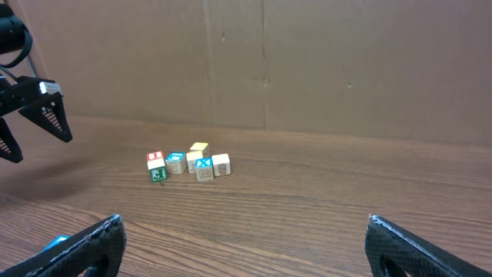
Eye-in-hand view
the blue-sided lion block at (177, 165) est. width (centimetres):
4
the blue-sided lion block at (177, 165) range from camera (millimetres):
474
